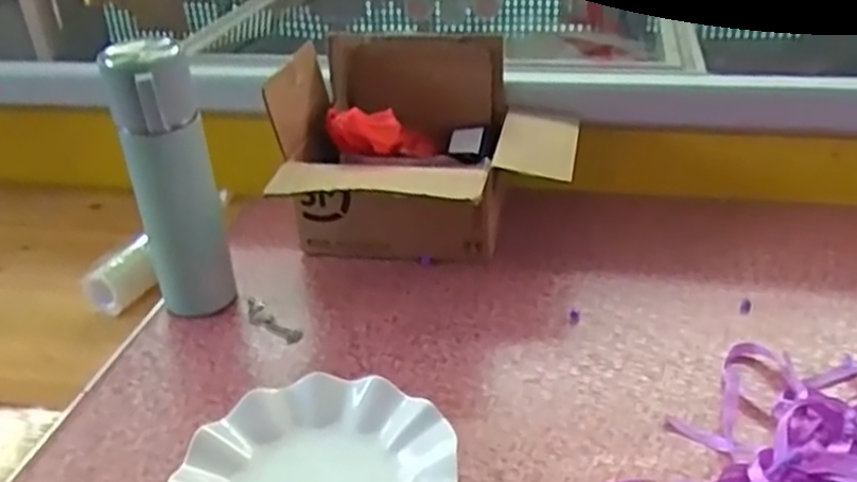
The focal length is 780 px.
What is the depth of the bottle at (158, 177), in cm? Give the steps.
Edge pixels: (136, 39), (211, 314)
True span ≈ 24.3 cm
Span in pixels = √((211 − 136)² + (314 − 39)²) = 285 px
Distance from the camera = focal length × true span ÷ span in pixels = 780 × 24.3 ÷ 285 = 66.5 cm
